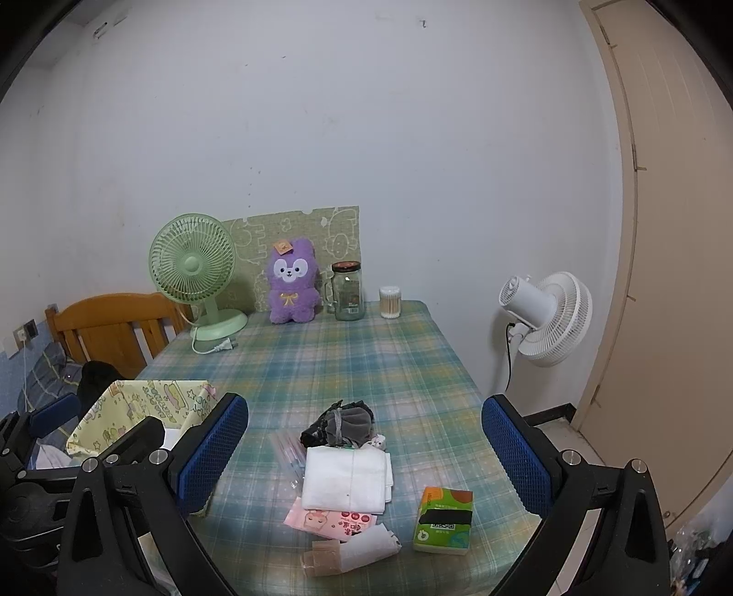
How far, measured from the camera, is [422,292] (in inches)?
32.77

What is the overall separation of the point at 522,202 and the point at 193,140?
1.02 meters

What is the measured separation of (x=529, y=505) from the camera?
62 mm

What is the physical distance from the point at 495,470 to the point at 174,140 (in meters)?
1.07

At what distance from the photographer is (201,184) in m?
0.65

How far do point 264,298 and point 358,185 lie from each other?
0.42 metres

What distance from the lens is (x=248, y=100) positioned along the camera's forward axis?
570 mm

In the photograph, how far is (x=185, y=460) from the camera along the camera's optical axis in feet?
0.21

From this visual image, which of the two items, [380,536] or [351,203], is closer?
[380,536]

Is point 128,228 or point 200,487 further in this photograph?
point 128,228

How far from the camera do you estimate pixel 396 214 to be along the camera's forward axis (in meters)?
0.74

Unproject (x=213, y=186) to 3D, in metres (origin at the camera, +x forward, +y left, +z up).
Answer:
(0.662, 0.429, 0.368)

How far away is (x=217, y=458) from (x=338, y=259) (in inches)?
28.79

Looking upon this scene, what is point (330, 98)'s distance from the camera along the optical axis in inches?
23.46

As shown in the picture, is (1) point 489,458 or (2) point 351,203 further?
(2) point 351,203

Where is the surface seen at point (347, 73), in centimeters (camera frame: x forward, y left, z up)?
(56.5, 4.7, 66.8)

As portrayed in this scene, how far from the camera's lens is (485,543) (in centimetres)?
19.5

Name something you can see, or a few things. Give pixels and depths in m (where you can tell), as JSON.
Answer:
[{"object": "pink printed tissue packet", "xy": [330, 521], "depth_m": 0.233}, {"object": "plaid tablecloth", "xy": [348, 358], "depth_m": 0.554}, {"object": "clear plastic sleeve", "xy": [289, 452]}]
